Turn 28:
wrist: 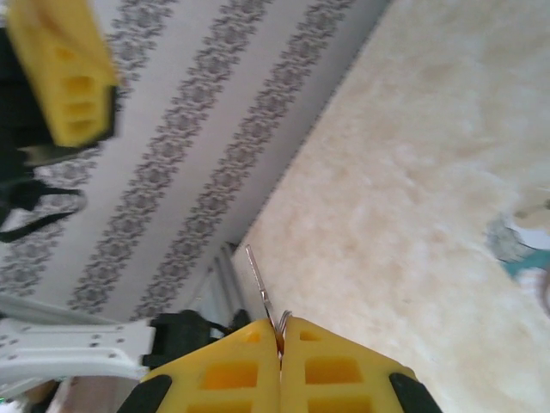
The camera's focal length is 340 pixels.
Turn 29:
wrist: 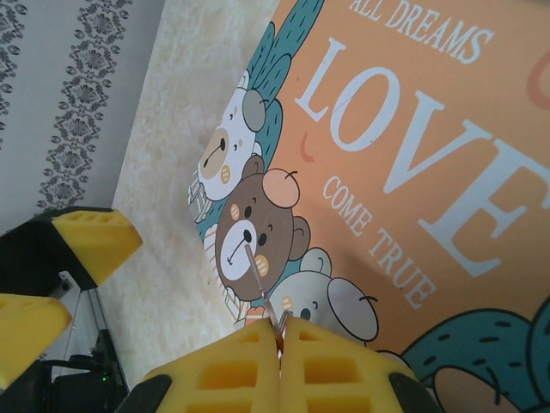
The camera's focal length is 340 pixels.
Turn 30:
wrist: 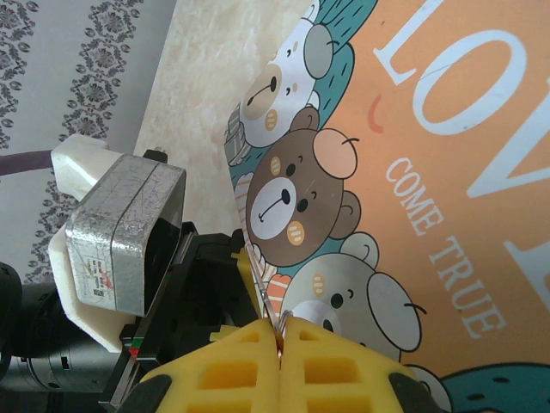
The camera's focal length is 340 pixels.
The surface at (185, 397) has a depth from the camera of 2.3 inches.
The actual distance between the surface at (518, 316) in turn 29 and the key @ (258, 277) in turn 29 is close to 3.1 inches.
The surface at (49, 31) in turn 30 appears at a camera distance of 20.4 inches.
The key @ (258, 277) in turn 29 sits 4.7 inches from the camera.
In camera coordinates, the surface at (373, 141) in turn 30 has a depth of 3.7 inches.
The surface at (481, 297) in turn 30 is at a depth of 2.7 inches.
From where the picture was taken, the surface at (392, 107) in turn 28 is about 18.4 inches away.
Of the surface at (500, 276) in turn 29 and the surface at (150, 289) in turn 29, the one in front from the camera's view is the surface at (500, 276) in turn 29.
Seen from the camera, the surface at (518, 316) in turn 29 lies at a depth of 2.4 inches.
